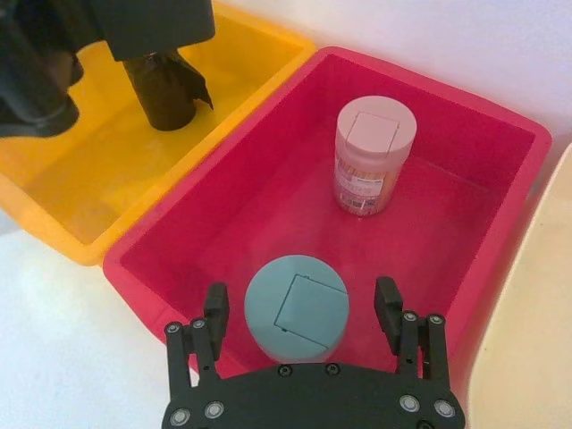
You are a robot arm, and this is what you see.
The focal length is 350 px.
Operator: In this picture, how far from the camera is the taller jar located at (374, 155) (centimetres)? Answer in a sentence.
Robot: The distance from the camera to the taller jar located at (374, 155) is 21.1cm.
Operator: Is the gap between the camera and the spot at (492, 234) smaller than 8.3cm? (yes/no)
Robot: No
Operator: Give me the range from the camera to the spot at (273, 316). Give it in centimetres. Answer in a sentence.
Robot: Looking through the camera, the spot at (273, 316) is about 15.9cm away.
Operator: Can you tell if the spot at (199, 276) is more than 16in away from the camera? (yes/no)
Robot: No
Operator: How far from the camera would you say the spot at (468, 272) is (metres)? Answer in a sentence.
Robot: The distance from the camera to the spot at (468, 272) is 0.180m.
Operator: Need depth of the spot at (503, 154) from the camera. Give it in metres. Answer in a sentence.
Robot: The spot at (503, 154) is at a depth of 0.249m.
